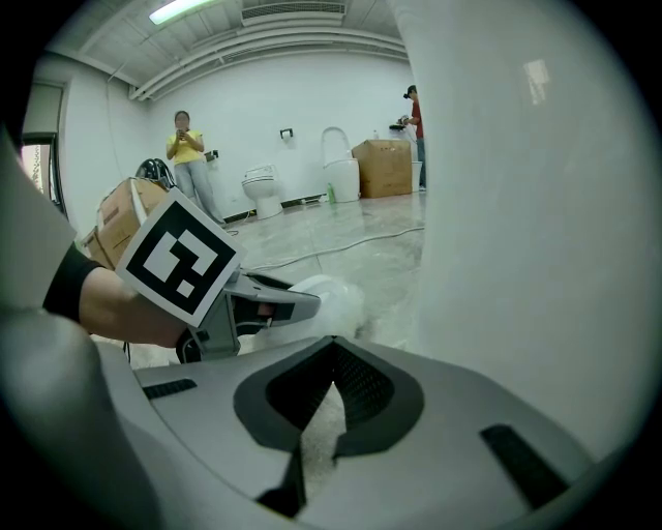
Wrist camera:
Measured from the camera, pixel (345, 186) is 157 cm away.
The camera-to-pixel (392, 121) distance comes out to 194 cm.
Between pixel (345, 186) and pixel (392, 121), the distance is 174 cm.
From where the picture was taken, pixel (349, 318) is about 21 cm away.
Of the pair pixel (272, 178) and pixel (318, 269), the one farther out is pixel (272, 178).
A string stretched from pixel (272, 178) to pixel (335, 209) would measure 84 cm.
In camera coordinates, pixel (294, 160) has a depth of 199 cm.
